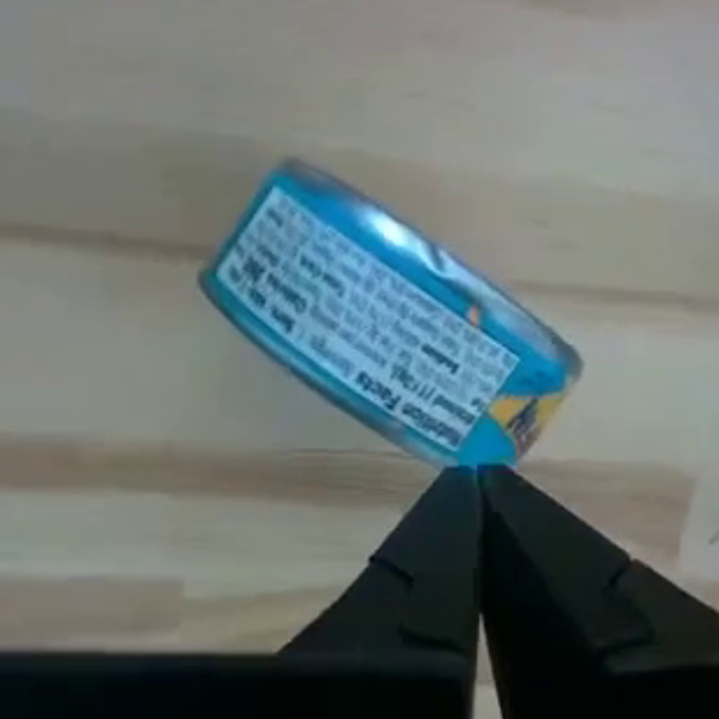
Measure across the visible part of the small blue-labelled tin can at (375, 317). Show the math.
Real span ≈ 7.0 cm
Edge pixels: (236, 225), (540, 427)
Span in pixels = sqrt((540 - 236)^2 + (427 - 225)^2) = 365 px
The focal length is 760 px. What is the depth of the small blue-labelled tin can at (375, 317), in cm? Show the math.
Depth = focal length * real span / span in pixels = 760 * 7.0 / 365 = 14.6 cm
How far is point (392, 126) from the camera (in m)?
0.206
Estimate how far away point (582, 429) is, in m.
0.243
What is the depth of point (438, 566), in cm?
7.3
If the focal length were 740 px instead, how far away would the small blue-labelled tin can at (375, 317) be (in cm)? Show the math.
Depth = focal length * real span / span in pixels = 740 * 7.0 / 365 = 14.2 cm
